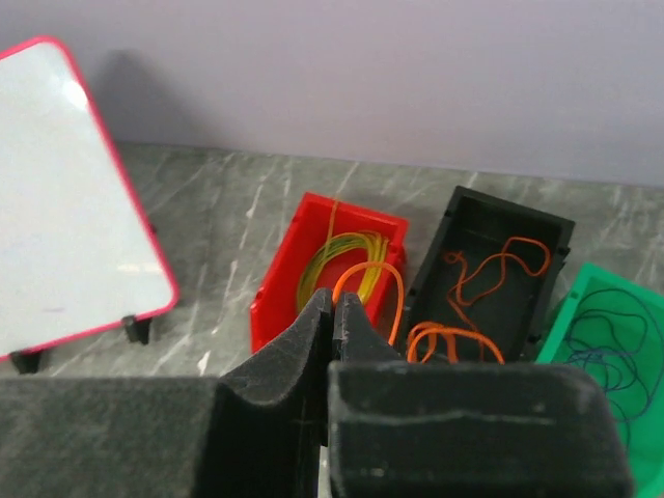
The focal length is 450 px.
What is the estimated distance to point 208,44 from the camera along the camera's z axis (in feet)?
1.53

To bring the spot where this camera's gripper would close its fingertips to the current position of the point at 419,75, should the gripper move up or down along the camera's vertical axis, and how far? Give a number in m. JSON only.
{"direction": "up", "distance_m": 0.187}

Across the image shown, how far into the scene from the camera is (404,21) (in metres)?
0.38

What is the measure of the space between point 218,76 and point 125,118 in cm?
20.5

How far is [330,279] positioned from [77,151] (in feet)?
0.97

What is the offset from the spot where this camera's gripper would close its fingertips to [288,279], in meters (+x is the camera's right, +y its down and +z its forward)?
(-0.048, 0.015, 0.342)

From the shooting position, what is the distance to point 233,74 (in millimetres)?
498

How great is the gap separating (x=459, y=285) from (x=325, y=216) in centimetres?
16.5

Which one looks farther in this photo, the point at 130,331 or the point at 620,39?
the point at 130,331

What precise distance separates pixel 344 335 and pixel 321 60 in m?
0.40

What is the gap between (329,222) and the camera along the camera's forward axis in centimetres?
49.5

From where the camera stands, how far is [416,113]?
0.48 meters

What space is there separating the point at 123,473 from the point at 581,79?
1.510 ft

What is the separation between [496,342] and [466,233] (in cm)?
12.7

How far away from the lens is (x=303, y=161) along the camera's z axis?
60.4cm

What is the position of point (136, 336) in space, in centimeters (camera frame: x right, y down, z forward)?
(-21.9, 9.8, 51.6)

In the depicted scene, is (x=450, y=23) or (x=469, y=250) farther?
(x=469, y=250)

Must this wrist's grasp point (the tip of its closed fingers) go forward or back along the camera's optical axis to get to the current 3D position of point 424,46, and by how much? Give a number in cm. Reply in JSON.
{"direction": "forward", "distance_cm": 25.0}

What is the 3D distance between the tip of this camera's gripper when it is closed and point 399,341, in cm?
31.2

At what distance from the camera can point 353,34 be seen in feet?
1.34

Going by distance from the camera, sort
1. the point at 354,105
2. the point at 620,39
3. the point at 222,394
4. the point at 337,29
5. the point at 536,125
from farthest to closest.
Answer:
the point at 354,105 → the point at 536,125 → the point at 337,29 → the point at 620,39 → the point at 222,394

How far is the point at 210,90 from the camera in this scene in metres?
0.53

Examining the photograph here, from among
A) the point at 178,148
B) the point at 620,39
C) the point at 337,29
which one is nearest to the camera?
the point at 620,39

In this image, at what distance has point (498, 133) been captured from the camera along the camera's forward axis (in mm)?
479

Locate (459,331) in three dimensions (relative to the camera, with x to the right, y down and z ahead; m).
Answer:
(0.130, 0.084, 0.455)

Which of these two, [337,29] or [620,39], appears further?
[337,29]

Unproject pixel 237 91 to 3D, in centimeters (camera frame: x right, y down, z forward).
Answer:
(-10.9, -18.2, 52.4)
